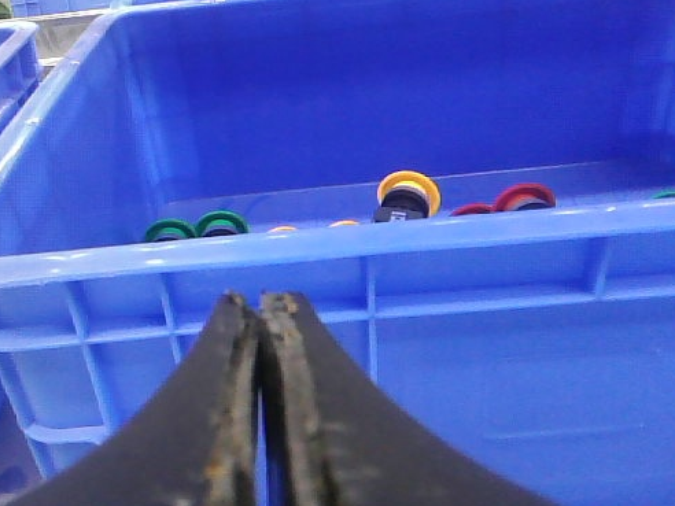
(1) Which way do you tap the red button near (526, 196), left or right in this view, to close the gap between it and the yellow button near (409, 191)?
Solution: left
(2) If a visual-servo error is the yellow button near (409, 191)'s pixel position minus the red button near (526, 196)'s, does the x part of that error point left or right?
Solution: left
